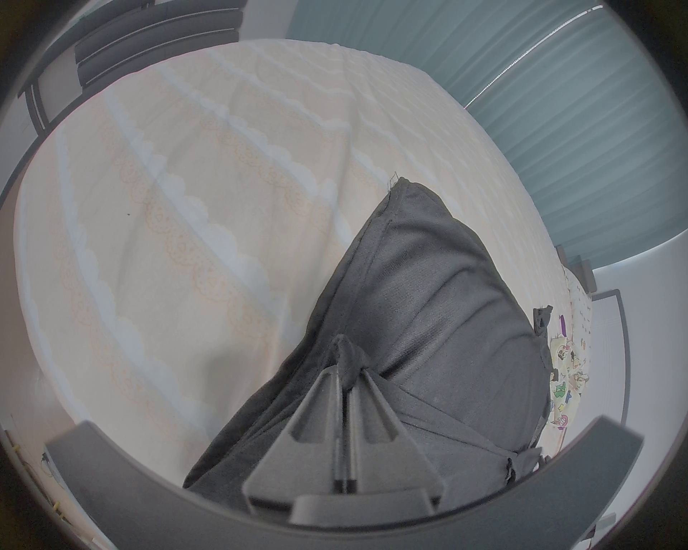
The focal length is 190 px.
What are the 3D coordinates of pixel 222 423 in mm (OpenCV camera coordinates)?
(-64, 78, 72)

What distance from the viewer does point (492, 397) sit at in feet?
0.514

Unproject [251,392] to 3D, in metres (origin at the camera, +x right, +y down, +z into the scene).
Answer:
(-0.049, 0.062, 0.083)

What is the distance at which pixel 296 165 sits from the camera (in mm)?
129

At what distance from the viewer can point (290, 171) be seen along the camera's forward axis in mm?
126

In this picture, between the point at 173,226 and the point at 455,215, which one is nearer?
the point at 173,226

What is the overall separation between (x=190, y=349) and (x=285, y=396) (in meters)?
0.056

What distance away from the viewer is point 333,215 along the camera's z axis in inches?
5.02

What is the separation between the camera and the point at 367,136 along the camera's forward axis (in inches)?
6.98

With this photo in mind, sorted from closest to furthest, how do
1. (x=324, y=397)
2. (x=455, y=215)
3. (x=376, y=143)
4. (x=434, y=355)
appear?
1. (x=324, y=397)
2. (x=434, y=355)
3. (x=376, y=143)
4. (x=455, y=215)

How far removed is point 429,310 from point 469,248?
0.093 meters

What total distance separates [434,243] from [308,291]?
119 millimetres

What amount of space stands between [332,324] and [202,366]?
0.075 metres

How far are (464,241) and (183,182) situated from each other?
0.801 ft

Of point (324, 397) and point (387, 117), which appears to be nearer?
point (324, 397)

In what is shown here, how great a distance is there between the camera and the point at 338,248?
12.5cm

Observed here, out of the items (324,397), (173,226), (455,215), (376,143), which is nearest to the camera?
(324,397)

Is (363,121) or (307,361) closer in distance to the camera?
(307,361)

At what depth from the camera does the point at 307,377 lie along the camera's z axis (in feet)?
0.314

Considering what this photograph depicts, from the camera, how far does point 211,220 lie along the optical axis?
0.317ft

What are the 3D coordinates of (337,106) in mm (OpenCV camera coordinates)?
(-7, -200, 173)

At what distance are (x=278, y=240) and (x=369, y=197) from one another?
8.6 cm

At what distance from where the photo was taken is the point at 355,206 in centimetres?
14.1
